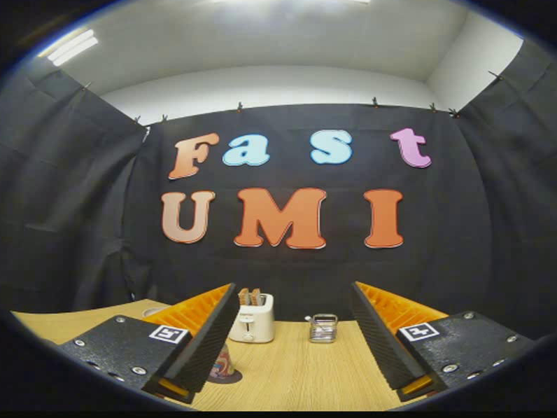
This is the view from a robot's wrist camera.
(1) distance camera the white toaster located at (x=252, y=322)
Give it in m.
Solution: 0.604 metres
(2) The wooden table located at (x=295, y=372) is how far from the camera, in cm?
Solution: 43.4 centimetres
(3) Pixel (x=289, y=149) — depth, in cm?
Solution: 104.4 centimetres
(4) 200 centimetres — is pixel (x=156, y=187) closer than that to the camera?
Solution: yep
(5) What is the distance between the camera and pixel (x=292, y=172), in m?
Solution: 1.016 metres
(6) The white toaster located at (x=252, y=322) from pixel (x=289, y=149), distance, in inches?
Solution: 33.3 inches
